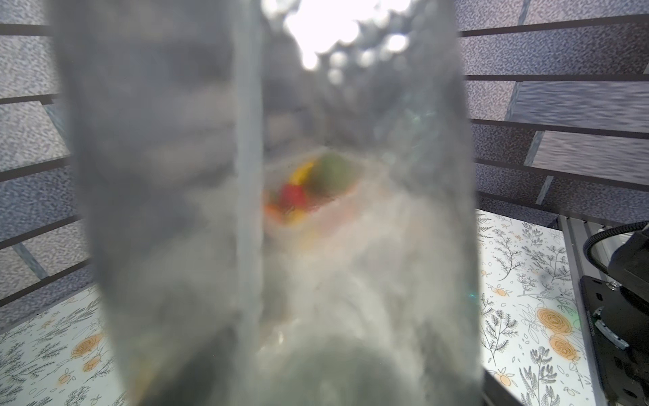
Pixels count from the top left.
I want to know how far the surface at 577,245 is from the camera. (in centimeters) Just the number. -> 46.4
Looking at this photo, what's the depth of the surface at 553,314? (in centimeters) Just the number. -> 34.4
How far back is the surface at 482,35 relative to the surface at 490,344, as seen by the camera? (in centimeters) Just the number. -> 19.5
